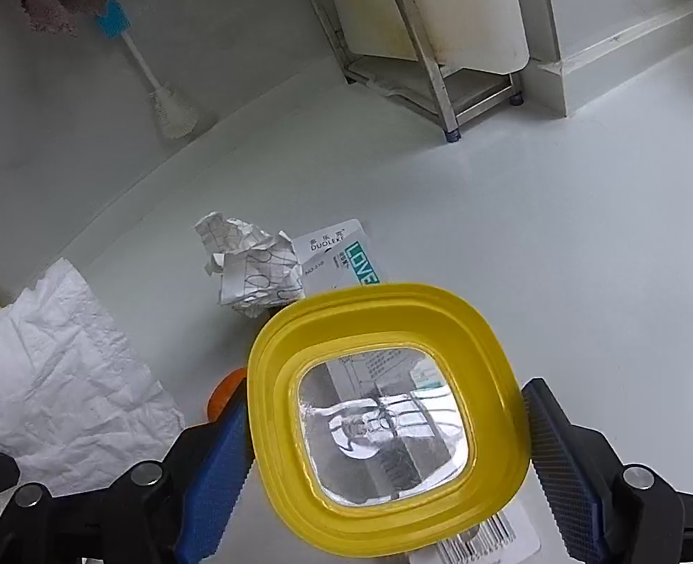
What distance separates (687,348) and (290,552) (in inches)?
8.74

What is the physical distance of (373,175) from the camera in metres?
0.34

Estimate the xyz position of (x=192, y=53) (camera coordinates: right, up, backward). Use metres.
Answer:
(-0.172, 0.244, -0.406)

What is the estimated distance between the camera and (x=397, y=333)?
0.409 feet

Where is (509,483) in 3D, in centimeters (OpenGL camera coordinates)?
(4.1, -5.2, -9.8)

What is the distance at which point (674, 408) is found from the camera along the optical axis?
0.15 m

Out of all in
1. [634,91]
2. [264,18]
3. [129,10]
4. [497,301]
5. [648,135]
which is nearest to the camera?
[497,301]

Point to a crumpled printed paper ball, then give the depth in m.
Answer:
(247, 266), 0.228 m

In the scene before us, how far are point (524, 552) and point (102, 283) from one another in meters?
0.47

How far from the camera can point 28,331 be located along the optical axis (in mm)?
170

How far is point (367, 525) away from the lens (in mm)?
92

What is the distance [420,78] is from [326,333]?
31.9cm

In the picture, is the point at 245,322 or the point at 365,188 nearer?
the point at 245,322

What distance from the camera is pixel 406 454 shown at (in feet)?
0.35

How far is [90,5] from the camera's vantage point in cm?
28.6

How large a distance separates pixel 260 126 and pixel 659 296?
1.448 feet

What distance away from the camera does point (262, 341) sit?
116 millimetres

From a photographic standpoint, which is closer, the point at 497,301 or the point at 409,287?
the point at 409,287

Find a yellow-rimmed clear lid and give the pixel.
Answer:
[386, 422]
